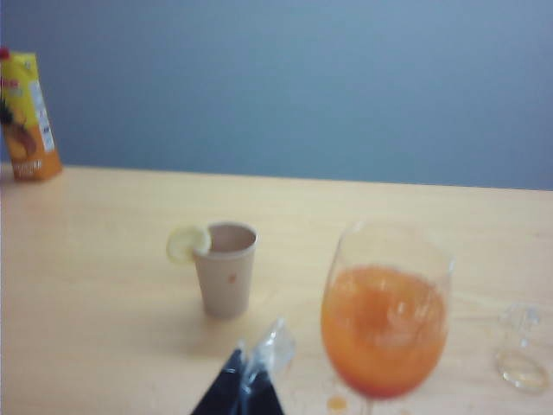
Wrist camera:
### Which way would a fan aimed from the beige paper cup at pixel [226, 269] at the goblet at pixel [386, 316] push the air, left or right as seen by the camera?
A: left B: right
B: right

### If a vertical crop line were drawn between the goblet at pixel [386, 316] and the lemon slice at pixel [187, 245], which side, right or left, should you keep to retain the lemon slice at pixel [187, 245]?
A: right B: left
B: left

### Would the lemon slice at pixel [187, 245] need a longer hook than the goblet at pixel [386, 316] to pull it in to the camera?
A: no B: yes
B: yes

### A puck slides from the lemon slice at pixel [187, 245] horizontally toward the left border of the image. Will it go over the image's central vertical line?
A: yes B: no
B: no

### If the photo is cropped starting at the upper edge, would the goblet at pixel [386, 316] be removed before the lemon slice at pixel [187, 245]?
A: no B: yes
A: no

